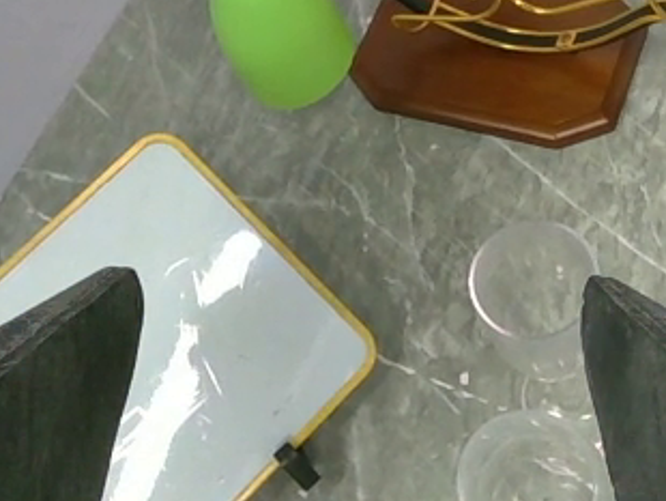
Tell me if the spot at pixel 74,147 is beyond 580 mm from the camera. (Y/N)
Y

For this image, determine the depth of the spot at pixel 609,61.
Maybe 59.0 cm.

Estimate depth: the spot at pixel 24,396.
Looks like 10.6 cm.

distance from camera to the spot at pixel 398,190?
62.5 cm.

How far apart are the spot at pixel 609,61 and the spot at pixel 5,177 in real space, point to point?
Just about 51.9 cm.

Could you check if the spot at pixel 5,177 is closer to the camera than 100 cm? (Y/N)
Y

